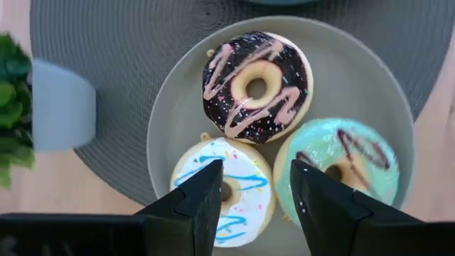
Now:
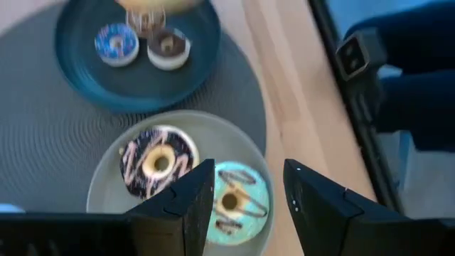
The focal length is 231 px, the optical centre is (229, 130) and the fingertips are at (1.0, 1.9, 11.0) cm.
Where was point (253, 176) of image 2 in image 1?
[388, 157]
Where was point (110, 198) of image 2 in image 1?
[180, 107]
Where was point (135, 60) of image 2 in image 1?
out of view
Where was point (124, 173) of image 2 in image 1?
[206, 83]
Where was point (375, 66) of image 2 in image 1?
out of view
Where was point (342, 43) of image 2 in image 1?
out of view
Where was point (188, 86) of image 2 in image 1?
out of view
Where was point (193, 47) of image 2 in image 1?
out of view
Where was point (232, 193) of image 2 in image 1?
[343, 166]
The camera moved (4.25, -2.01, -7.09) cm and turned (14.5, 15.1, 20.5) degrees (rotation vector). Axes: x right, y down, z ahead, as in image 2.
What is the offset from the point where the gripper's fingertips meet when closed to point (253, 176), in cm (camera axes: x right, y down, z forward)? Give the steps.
Same point in image 1: (388, 157)
Lens distortion: small
Without the rotation = (388, 157) rotated by (-14.5, -15.1, -20.5) degrees = (324, 167)
Parallax in x = 324 - 253 = 71 px
Pixels from centre = 324 - 229 = 95 px
Depth = (focal length * move right - pixels from centre * move ahead) / parallax = (231 * 4.25 - 95 * (-7.09)) / 71 = (981.75 - (-673.55)) / 71 = 1655.3 / 71 = 23.3 cm
Right of the camera = (x - centre x) * depth / focal length = (253 - 229) * 23.3 / 231 = 2.4 cm
Down from the camera = (y - centre y) * depth / focal length = (176 - 130) * 23.3 / 231 = 4.6 cm
Offset = (right, down, depth) - fingertips = (2.4, 4.6, 23.3) - (1.0, 1.9, 11.0) = (1.4, 2.7, 12.3) cm
Is that point where the fingertips would close? no
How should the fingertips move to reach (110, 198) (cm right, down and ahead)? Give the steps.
Same point in image 1: (180, 107)
Lens distortion: small
Without the rotation = (180, 107) rotated by (-14.5, -15.1, -20.5) degrees = (116, 198)
Parallax in x = 116 - 110 = 6 px, too small to triangulate
Estimated depth ~ 23.4 cm
Right of the camera ~ -12.2 cm
Down from the camera ~ 7.0 cm
Offset = (right, down, depth) - fingertips = (-12.2, 7.0, 23.4) - (1.0, 1.9, 11.0) = (-13.2, 5.1, 12.4) cm
Is that point where the fingertips would close? no
